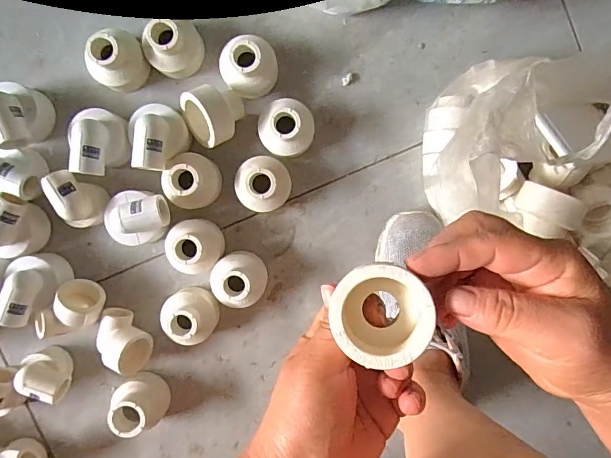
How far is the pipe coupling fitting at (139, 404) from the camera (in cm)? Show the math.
Endpoints: (139, 372), (139, 434)
Real span ≈ 7.2 cm
Apparent span = 434 − 372 = 62 px
Focal length ≈ 420 px
Depth = focal length × real span ÷ apparent span = 420 × 7.2 ÷ 62 = 48.8 cm
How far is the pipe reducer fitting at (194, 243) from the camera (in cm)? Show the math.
Endpoints: (164, 245), (225, 245)
Real span ≈ 7.0 cm
Apparent span = 225 − 164 = 61 px
Depth = focal length × real span ÷ apparent span = 420 × 7.0 ÷ 61 = 48.2 cm
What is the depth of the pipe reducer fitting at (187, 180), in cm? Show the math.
Endpoints: (160, 180), (222, 180)
Real span ≈ 6.9 cm
Apparent span = 222 − 160 = 62 px
Depth = focal length × real span ÷ apparent span = 420 × 6.9 ÷ 62 = 46.7 cm
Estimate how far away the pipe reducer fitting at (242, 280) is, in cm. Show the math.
Endpoints: (209, 279), (268, 279)
Real span ≈ 6.7 cm
Apparent span = 268 − 209 = 59 px
Depth = focal length × real span ÷ apparent span = 420 × 6.7 ÷ 59 = 47.7 cm
